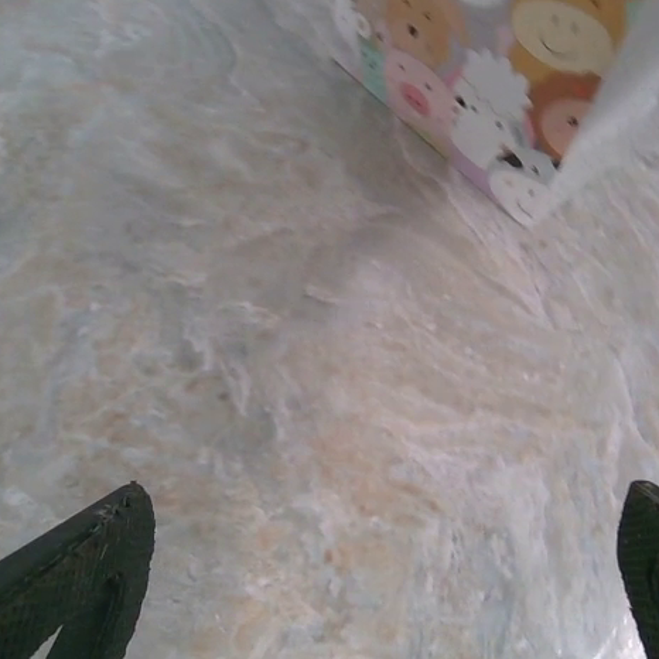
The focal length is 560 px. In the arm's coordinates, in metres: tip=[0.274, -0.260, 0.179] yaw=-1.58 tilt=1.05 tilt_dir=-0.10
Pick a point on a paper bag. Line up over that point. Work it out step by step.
Paper bag: pixel (494, 79)
Going straight down, the gripper lands at: (329, 606)
Error right in the picture ≈ 0.077 m
Error up in the picture ≈ 0.257 m
Picture right, in the arm's axes = (cos(yaw), sin(yaw)) = (cos(-1.58), sin(-1.58)) = (-0.009, -1.000)
Picture up, in the arm's axes = (-sin(yaw), cos(yaw)) = (1.000, -0.009)
Move = error right * picture right + error up * picture up = 0.077 * (-0.009, -1.000) + 0.257 * (1.000, -0.009) = (0.256, -0.079) m
Target = tip + move = (0.274, -0.260) + (0.256, -0.079) = (0.530, -0.339) m
Length of the move = sqrt(0.256^2 + (-0.079)^2) = 0.268 m
Already lined up (within 0.02 m)? 0.268 >= 0.02, so no
